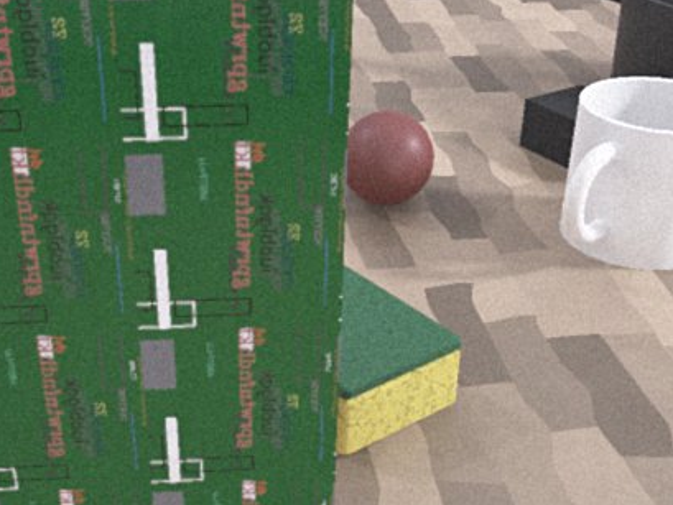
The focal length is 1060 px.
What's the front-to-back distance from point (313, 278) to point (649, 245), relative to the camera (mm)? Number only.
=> 319
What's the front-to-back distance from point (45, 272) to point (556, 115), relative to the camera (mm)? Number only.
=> 449
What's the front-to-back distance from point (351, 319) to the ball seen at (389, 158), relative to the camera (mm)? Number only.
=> 147
